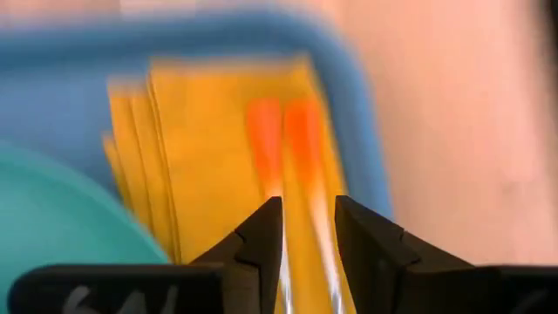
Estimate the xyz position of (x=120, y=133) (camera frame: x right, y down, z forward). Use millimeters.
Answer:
(-89, -14, 157)

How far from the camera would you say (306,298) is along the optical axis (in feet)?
0.55

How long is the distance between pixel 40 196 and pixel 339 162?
0.17 metres

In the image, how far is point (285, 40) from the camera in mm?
175

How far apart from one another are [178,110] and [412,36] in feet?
0.55

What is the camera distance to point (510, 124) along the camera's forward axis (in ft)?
0.67

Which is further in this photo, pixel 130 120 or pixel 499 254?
pixel 499 254

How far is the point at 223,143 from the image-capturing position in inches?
6.44

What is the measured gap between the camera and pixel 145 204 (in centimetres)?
15.6

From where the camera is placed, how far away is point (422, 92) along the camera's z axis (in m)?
0.20

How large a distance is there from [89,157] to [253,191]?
0.10m

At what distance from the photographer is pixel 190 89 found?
0.16 m

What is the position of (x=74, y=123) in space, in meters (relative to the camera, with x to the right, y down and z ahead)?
(-0.120, -0.020, 0.163)

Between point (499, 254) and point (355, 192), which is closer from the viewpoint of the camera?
point (355, 192)

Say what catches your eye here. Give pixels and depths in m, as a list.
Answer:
- folded yellow napkin (210, 148): 0.162 m

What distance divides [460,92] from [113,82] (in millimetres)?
230

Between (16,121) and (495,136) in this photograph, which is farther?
(495,136)

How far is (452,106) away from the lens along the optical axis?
19.8 cm
